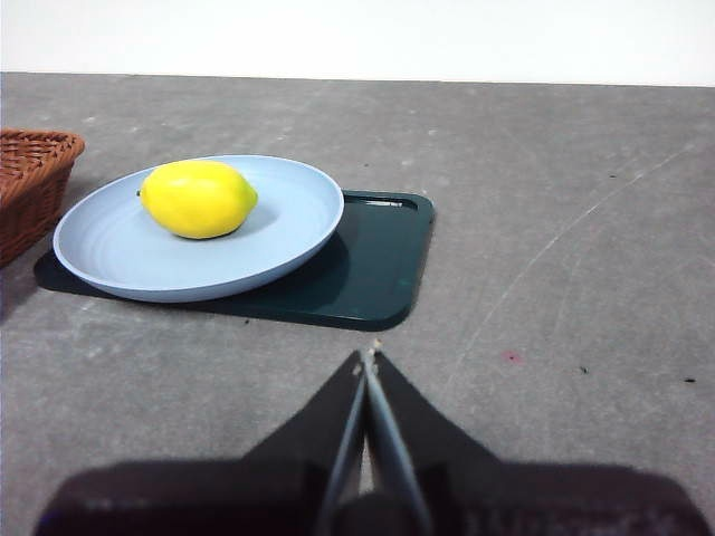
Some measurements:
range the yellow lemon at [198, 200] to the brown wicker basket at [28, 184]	12 cm.
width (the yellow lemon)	6 cm.
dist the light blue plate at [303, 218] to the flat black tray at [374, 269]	8 cm.
